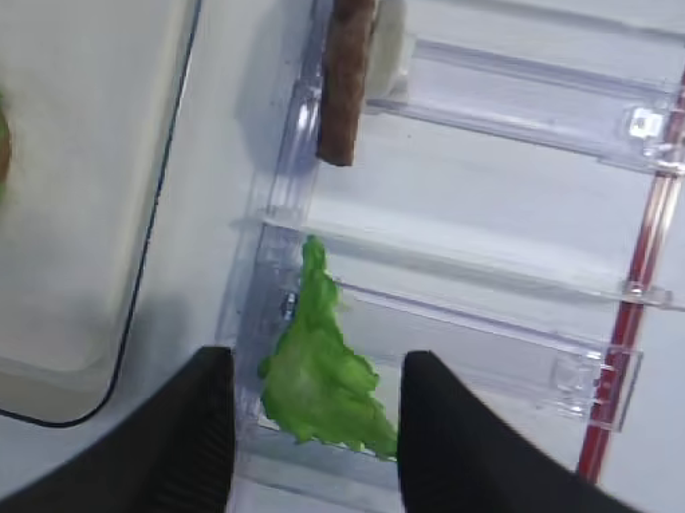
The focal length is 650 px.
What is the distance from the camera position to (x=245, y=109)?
313 mm

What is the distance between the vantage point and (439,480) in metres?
0.092

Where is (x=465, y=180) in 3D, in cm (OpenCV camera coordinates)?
(5.8, -3.6, 30.7)

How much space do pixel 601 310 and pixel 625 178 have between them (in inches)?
2.40

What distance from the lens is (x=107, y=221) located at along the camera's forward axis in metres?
0.320

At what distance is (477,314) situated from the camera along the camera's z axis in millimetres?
311

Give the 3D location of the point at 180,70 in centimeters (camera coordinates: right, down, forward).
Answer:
(-7.8, -9.0, 31.3)

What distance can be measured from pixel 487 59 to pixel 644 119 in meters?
0.075

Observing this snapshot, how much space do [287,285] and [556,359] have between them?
13.1cm

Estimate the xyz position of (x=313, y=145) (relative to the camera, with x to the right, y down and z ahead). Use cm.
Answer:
(-1.4, -5.3, 31.1)

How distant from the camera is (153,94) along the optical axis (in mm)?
313

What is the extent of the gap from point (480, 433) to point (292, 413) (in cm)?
20.3

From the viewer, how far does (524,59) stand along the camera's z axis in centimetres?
30.2

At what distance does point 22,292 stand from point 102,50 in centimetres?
12.6

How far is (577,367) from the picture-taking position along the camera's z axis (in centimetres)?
30.9

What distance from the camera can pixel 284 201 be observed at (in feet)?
1.030

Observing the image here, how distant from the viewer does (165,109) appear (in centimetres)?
31.4

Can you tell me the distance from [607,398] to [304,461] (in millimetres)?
146
